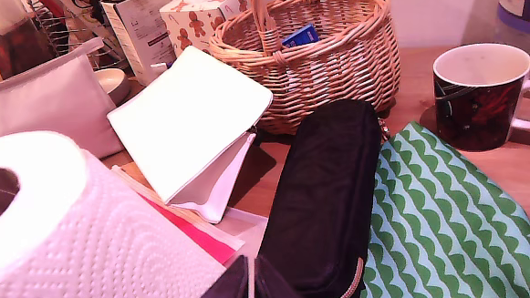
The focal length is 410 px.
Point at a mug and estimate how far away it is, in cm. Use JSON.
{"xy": [480, 93], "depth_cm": 36.7}
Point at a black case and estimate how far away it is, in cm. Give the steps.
Pixel: (330, 197)
Edge pixels: (273, 202), (370, 214)
Size in pixels = √((370 - 273)² + (214 - 202)²) = 98 px
Real size ≈ 8.4 cm
Depth = focal length · real size / size in pixels = 410 · 8.4 / 98 = 35.1 cm
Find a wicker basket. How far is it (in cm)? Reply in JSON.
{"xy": [311, 52], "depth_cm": 41.0}
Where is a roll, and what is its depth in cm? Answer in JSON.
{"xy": [66, 251], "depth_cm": 13.8}
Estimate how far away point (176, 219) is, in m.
0.438
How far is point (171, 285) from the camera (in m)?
0.181
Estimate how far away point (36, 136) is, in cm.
18.4
